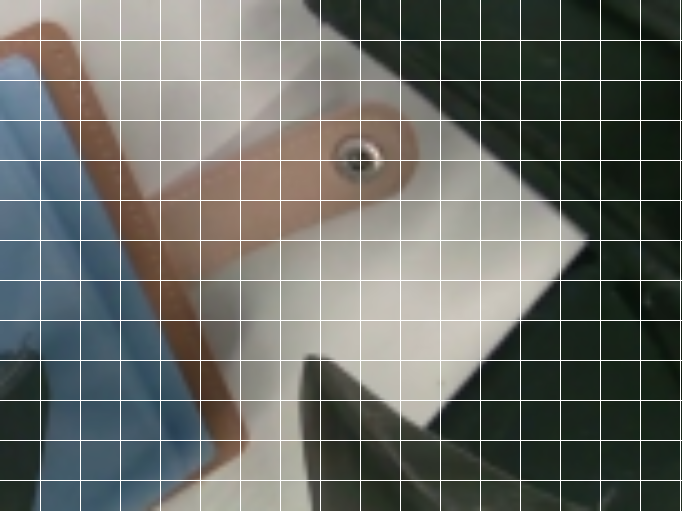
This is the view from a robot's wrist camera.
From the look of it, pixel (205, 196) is 16.2 cm from the camera.
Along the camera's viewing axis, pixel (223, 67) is 16.3 cm out.
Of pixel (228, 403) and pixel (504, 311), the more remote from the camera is pixel (504, 311).
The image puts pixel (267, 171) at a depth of 16.4 cm.
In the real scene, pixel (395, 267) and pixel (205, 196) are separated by 5.7 cm, point to point.
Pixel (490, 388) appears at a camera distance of 22.2 cm.
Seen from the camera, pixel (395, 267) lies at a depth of 19.7 cm.
